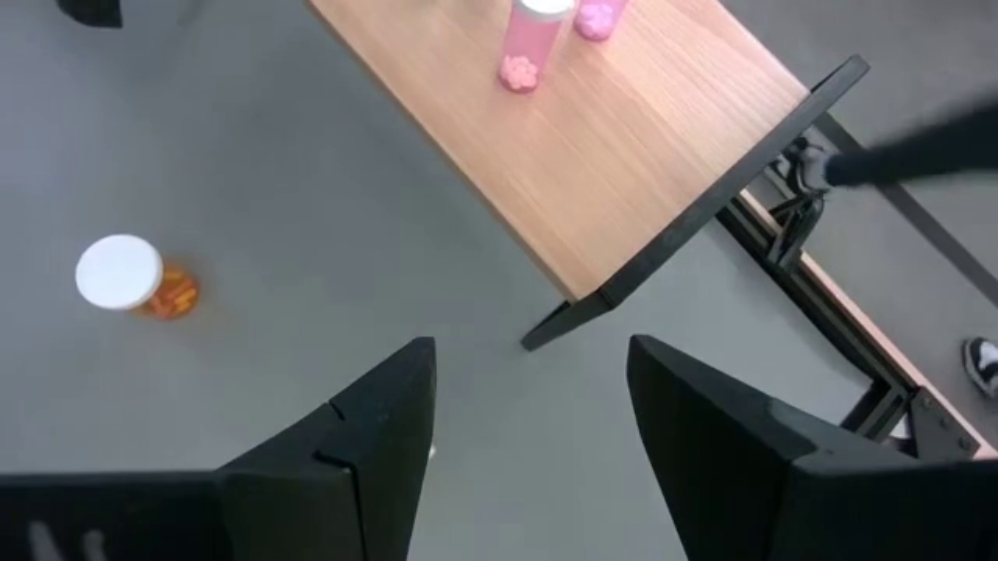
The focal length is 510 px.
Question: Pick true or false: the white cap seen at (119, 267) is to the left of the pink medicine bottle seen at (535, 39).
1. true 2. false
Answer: 1

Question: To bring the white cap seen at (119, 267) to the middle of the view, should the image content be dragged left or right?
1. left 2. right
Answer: 2

